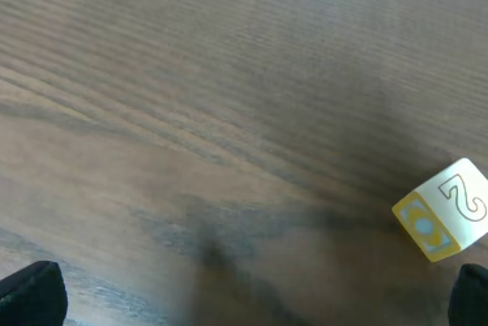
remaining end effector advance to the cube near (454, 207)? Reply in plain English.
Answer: Only counting the approach direction, the cube near (454, 207) is forward of the fingertip plane by 2.8 inches.
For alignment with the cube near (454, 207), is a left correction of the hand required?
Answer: no
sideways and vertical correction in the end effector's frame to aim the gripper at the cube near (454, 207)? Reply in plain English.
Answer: The sideways and vertical offset from the gripper's axis to the cube near (454, 207) is 3.2 inches right and 1.2 inches down.
